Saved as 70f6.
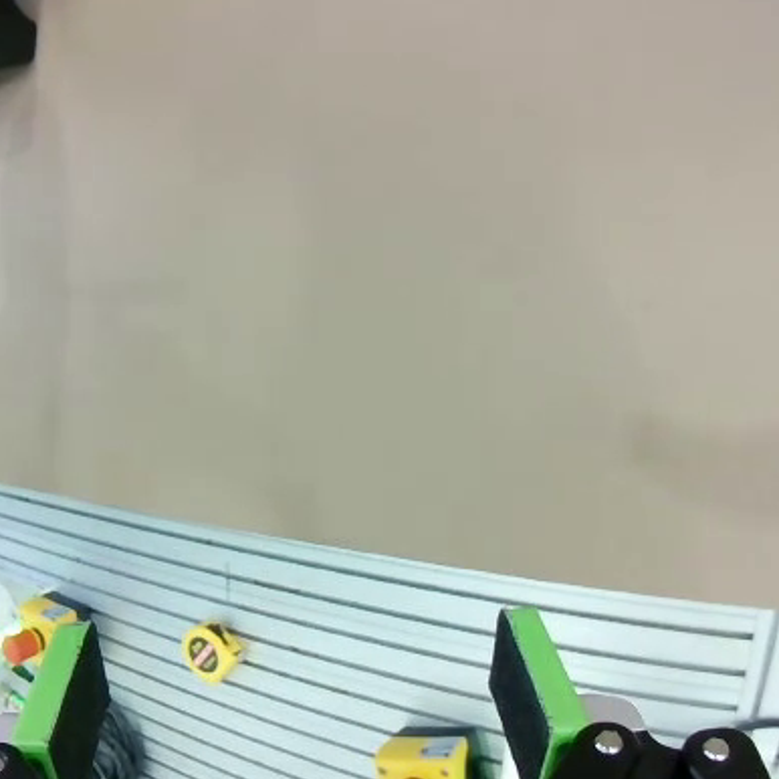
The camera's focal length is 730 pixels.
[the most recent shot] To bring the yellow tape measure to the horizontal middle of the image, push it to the right.
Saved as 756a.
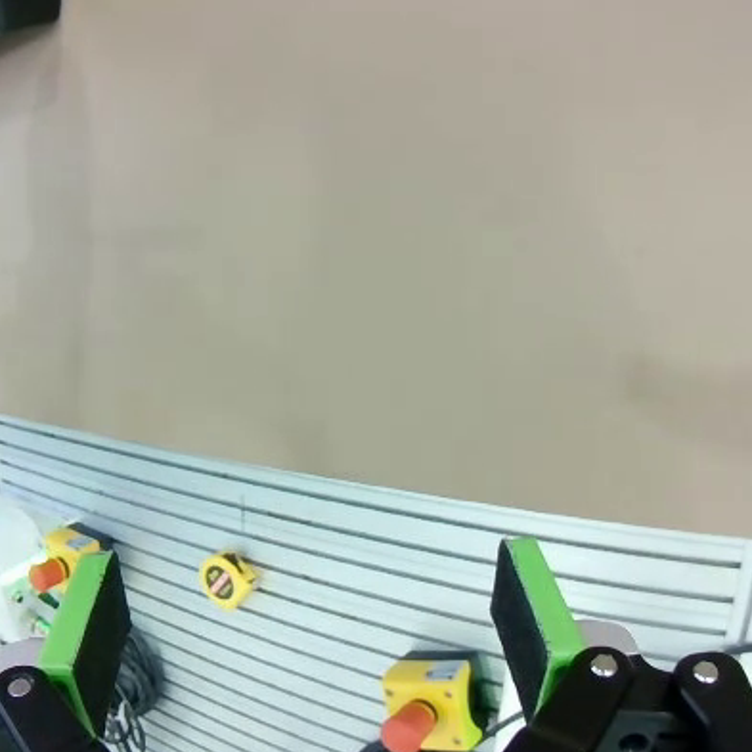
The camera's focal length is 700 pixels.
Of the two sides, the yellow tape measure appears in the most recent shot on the left.
